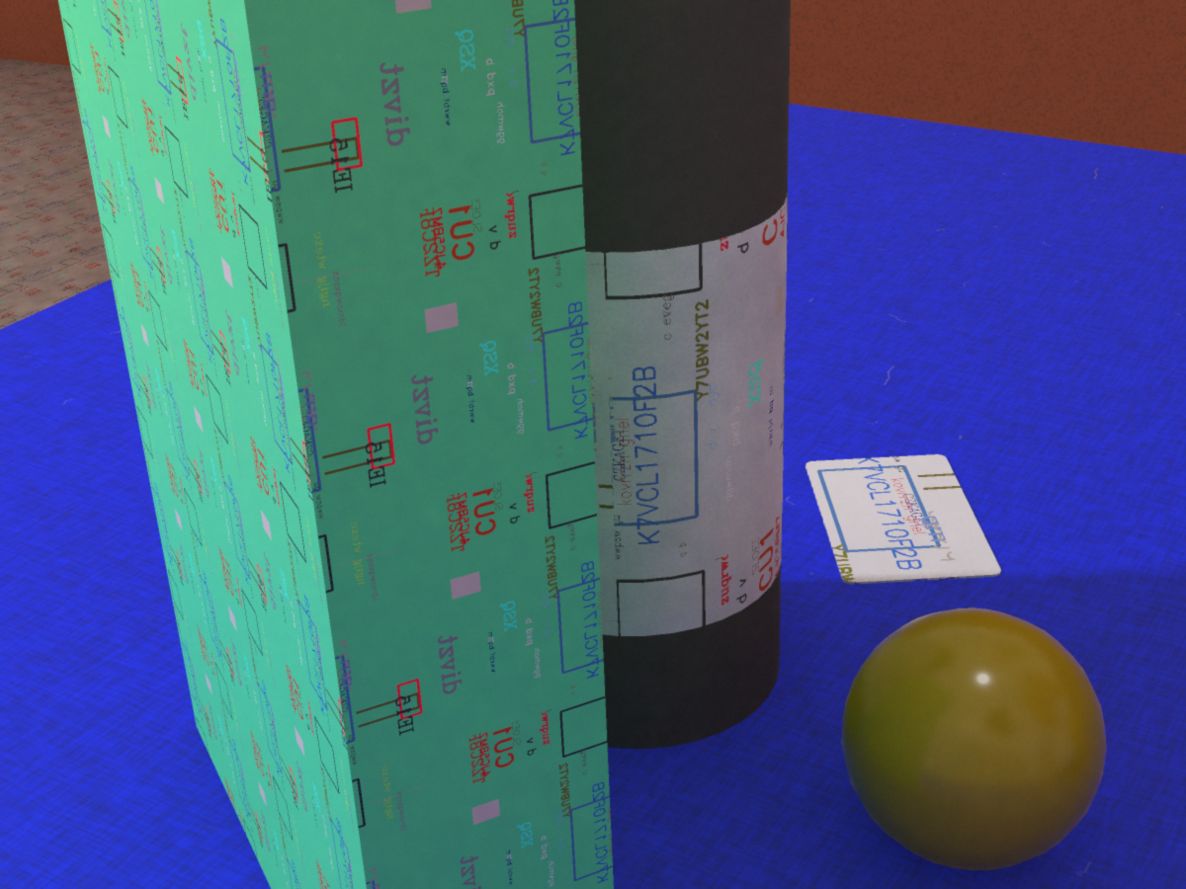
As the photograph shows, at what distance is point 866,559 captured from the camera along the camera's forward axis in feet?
1.848

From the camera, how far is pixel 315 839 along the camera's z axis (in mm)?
349

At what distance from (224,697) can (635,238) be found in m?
0.159

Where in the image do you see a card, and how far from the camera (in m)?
(899, 520), 0.586 m

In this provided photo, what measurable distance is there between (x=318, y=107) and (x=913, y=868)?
277 mm

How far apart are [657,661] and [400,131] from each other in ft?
0.801

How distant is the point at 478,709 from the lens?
30.5 cm

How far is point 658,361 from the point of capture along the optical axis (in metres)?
0.420

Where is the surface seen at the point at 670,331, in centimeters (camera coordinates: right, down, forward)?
(2.0, -2.9, 41.7)

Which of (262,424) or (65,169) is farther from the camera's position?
(65,169)

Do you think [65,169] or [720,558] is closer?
[720,558]

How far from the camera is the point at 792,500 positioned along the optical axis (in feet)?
1.978

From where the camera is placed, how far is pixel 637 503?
439mm

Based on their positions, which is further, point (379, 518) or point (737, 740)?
point (737, 740)

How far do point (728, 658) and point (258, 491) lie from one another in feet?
0.650

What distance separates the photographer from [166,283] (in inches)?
13.80

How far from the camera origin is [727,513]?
1.477 ft

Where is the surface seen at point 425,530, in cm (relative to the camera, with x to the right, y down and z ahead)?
(-2.9, 1.5, 28.3)
